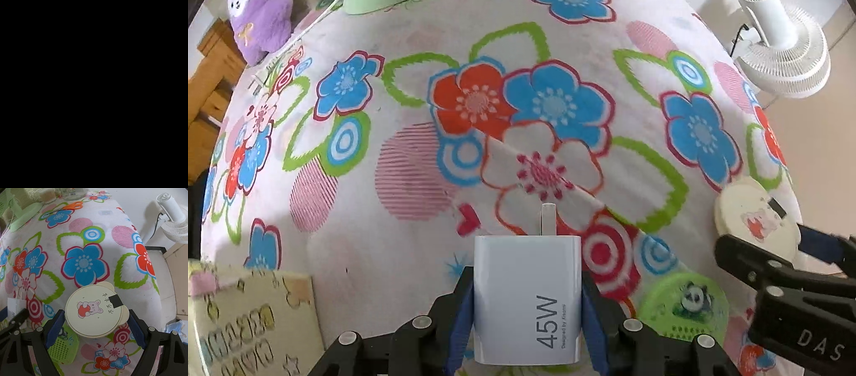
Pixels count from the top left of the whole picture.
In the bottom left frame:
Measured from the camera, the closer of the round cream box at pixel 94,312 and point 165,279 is the round cream box at pixel 94,312.
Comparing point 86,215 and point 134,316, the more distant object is point 86,215.
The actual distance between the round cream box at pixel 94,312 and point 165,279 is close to 46.2 inches.
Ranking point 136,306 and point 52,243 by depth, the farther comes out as point 52,243.
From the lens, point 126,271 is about 5.5 inches away.
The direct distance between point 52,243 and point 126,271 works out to 6.2 inches.
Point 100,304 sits 4.0 inches from the camera.
